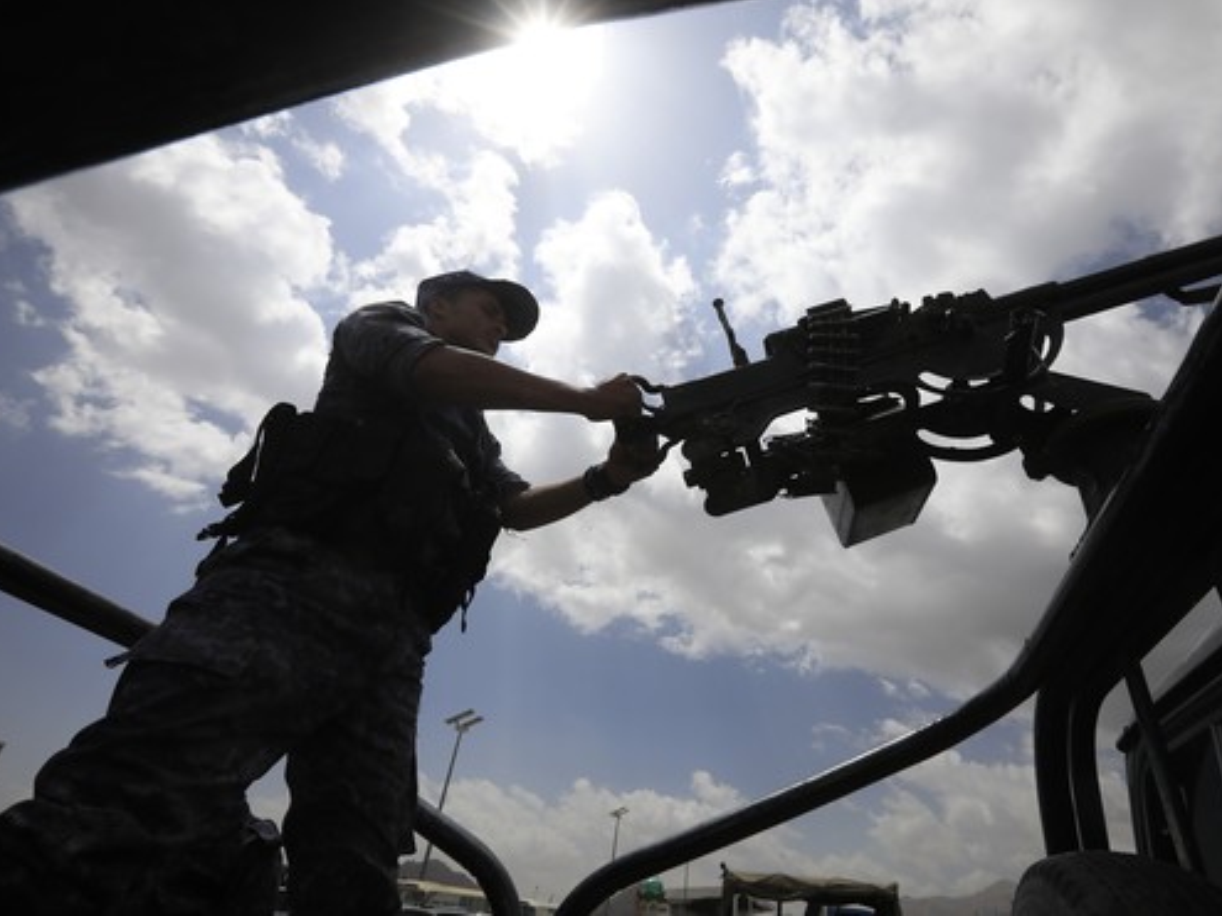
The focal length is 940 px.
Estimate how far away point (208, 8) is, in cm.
52.1
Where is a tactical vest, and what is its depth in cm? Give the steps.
Position in the image: (369, 499)
Opposite edges: (245, 455), (490, 546)
Span in pixels = √((490 − 245)² + (546 − 455)²) = 261 px
Real span ≈ 41.4 cm
Depth = focal length × real span / span in pixels = 940 × 41.4 / 261 = 149.1 cm
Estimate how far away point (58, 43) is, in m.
0.510
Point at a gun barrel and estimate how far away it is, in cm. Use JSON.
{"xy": [1131, 280], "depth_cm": 219.2}
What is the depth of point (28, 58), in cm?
51.1
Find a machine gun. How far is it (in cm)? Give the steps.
Position in the image: (919, 396)
Opposite edges: (643, 435), (1215, 292)
Span in pixels = √((1215 − 643)² + (435 − 292)²) = 590 px
Real span ≈ 123.3 cm
Depth = focal length × real span / span in pixels = 940 × 123.3 / 590 = 196.4 cm
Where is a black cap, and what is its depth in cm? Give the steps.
Position in the image: (504, 297)
Opposite edges: (425, 280), (539, 314)
Span in pixels = √((539 − 425)² + (314 − 280)²) = 119 px
Real span ≈ 25.0 cm
Depth = focal length × real span / span in pixels = 940 × 25.0 / 119 = 197.5 cm
